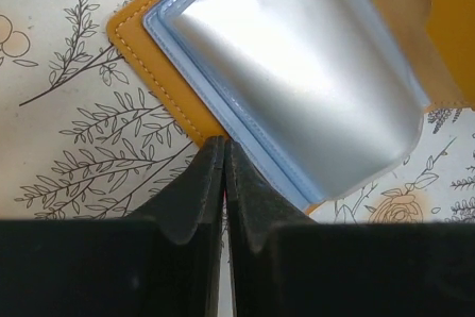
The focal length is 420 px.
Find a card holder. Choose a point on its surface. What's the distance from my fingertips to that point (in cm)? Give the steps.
Where the fingertips would meet: pixel (223, 150), depth ≈ 14.9 cm
Card holder: pixel (273, 31), depth ≈ 13.7 cm
Ahead = object depth - fingertip depth = 13.7 - 14.9 = -1.2 cm
Right of the fingertips ≈ 1.6 cm
Down from the fingertips ≈ -4.0 cm
Straight-line distance = sqrt(ahead^2 + right^2 + down^2) = sqrt((-1.2)^2 + 1.6^2 + (-4.0)^2) = 4.5 cm
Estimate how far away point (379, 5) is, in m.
0.154
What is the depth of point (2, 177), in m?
0.138
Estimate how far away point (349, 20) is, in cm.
14.5
